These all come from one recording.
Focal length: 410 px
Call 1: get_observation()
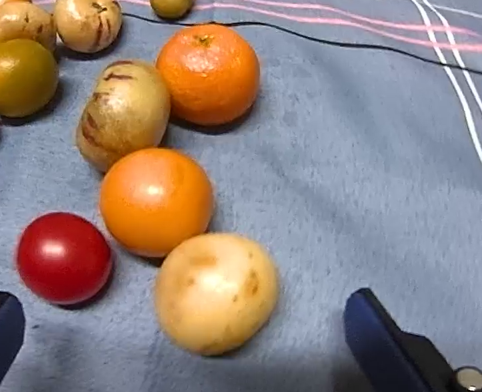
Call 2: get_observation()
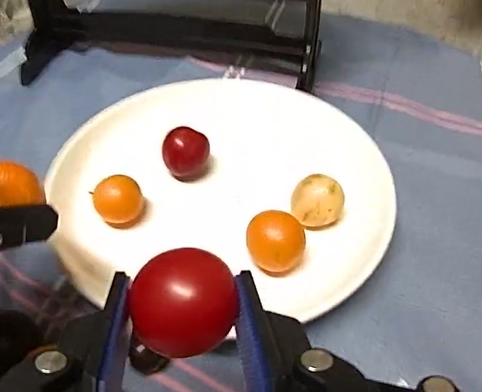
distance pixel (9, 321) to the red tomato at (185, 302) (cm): 17.9
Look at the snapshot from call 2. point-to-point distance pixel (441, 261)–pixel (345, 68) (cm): 26.0
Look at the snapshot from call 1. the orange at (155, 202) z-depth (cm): 12.6
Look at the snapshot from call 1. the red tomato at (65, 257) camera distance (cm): 12.0
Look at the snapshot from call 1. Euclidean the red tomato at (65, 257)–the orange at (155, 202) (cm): 3.4
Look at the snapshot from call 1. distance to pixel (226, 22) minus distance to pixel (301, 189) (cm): 6.0
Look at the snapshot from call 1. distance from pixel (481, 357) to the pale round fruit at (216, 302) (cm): 10.6
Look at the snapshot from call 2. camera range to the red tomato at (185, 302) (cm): 10.3
